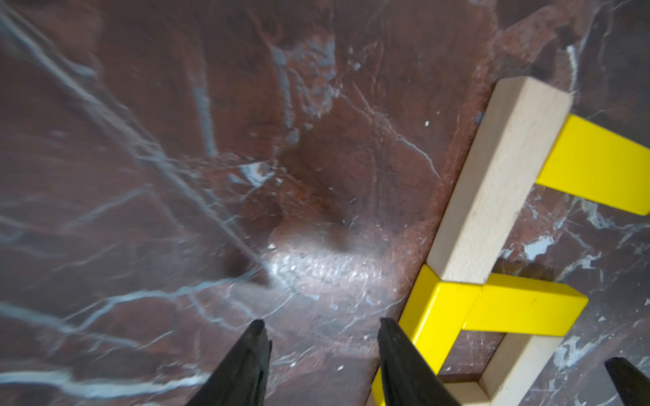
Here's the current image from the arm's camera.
sideways move to the bright yellow rectangular bar seen at (441, 302) ... Right by 6.1 centimeters.
end effector tip to the yellow block seen at (583, 157) distance ... 14.1 centimeters.
viewer distance to the bright yellow rectangular bar seen at (441, 302) ... 11.9 centimeters.
